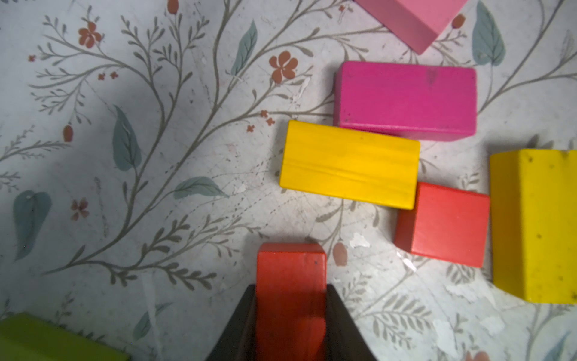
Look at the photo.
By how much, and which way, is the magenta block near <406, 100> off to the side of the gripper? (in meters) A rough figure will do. right 0.05 m
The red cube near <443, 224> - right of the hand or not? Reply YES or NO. YES
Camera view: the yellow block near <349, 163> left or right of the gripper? right
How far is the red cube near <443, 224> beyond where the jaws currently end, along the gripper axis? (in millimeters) 5 mm
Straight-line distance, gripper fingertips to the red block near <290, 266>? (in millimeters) 21 mm
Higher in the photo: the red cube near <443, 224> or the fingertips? the red cube near <443, 224>
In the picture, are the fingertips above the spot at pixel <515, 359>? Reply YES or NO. YES
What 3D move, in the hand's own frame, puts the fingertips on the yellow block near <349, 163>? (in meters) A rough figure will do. right 0.03 m, then up 0.05 m, then forward 0.02 m
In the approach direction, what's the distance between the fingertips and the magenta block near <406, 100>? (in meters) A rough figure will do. 0.03 m
